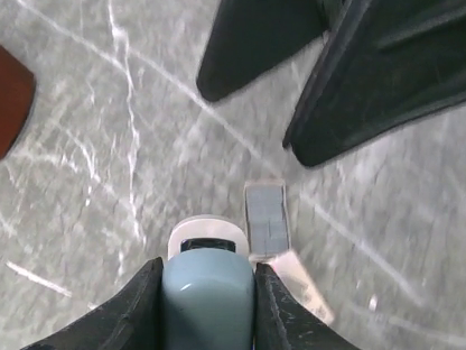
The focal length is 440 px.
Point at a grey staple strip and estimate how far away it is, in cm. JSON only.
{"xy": [267, 218], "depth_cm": 31.6}
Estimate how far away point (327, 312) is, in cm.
28.3
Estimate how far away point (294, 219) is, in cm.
32.5
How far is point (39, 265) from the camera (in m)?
0.331
